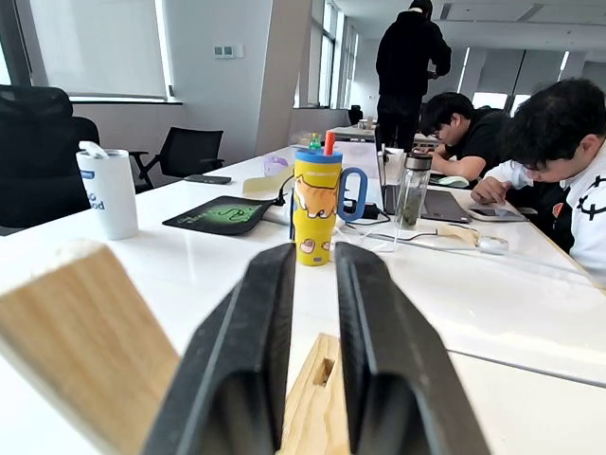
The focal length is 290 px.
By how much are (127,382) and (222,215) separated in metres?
0.69

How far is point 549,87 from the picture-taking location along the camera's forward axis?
2.212 ft

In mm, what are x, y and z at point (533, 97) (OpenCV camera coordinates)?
(545, -350, 697)

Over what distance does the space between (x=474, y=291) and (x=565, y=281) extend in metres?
0.21

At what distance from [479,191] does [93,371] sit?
3.587 ft

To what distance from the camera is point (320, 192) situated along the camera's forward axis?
19.04 inches

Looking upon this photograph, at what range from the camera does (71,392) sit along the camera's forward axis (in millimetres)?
85

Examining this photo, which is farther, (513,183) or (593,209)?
(513,183)

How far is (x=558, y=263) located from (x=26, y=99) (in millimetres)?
2008

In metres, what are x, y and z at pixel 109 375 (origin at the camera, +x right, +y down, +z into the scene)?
(-0.065, 0.044, 0.094)

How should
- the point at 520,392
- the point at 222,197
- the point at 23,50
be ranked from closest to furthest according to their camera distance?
the point at 520,392
the point at 222,197
the point at 23,50

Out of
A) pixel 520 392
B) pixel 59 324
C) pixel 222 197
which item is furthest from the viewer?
pixel 222 197

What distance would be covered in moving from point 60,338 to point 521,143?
0.90m

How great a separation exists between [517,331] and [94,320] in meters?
0.49

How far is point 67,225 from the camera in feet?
2.11

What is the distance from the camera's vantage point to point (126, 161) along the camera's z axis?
1.868 feet

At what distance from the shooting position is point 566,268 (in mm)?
600

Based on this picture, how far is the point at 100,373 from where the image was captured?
92 millimetres

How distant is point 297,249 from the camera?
54.7 cm

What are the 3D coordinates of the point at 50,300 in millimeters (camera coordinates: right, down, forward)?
(-74, 17, 82)

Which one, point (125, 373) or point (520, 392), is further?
point (520, 392)

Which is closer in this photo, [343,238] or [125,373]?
[125,373]

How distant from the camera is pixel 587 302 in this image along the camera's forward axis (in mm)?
485
